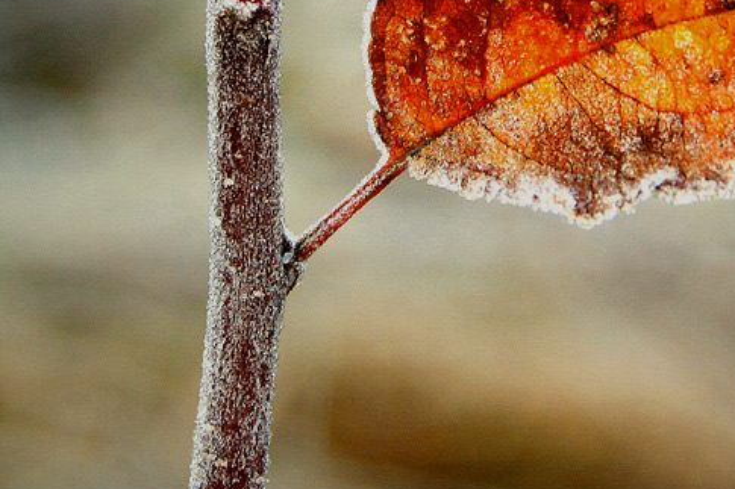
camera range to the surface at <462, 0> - 11.2 cm
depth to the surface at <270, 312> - 11.0 cm
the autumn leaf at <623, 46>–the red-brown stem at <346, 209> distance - 2.6 cm
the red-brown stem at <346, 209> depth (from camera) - 11.0 cm
